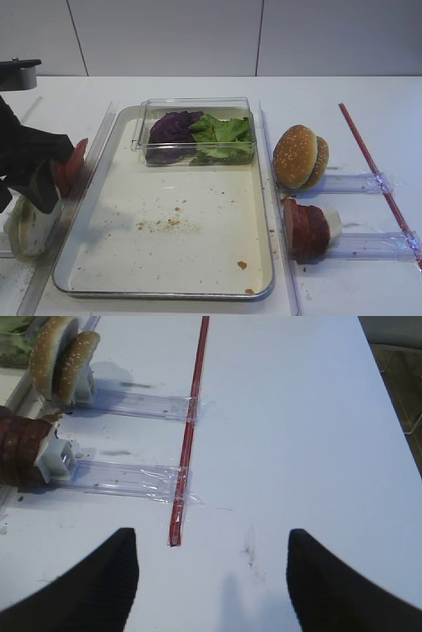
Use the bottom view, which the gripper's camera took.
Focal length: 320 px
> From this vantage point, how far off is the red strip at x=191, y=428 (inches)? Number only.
14.3
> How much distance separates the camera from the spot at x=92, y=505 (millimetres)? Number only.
295
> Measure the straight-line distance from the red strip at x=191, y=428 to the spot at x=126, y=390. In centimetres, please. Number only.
9.8
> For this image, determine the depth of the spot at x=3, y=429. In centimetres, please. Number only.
25.8
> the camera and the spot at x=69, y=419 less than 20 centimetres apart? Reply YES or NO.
NO.
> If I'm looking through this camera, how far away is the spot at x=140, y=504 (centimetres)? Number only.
30.1
